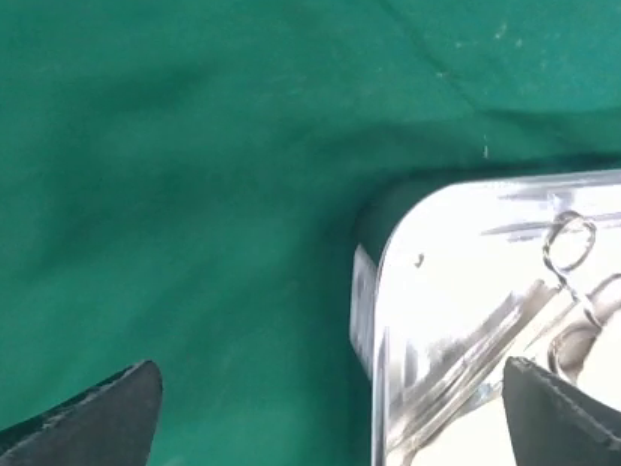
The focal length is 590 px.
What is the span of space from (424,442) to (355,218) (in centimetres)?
11.5

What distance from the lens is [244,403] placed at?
230 millimetres

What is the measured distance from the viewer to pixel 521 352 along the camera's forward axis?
0.262m

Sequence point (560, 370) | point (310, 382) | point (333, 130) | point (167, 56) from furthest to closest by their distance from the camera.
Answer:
1. point (560, 370)
2. point (310, 382)
3. point (333, 130)
4. point (167, 56)

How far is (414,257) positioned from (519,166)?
5.7 cm

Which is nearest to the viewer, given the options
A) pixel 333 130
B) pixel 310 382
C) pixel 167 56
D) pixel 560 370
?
pixel 167 56

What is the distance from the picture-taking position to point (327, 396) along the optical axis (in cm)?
23.9

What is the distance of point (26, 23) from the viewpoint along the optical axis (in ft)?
0.576

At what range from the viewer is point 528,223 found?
24.2 cm

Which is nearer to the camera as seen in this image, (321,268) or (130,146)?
(130,146)

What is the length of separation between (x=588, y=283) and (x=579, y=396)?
0.560 ft

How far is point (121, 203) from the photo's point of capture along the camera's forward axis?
0.643 feet

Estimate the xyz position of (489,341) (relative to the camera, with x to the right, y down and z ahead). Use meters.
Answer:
(0.080, 0.049, 0.255)

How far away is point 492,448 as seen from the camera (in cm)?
27.4

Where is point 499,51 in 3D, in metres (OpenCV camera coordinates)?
(0.070, -0.067, 0.216)

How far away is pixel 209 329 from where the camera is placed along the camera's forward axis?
0.217m

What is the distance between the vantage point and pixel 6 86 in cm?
17.9

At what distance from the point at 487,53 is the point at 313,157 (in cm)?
7.6

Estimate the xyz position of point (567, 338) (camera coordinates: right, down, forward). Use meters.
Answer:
(0.122, 0.050, 0.266)

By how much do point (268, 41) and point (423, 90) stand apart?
0.058 metres

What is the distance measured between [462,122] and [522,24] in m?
0.042

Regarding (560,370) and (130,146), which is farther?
(560,370)

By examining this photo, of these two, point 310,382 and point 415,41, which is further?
point 310,382
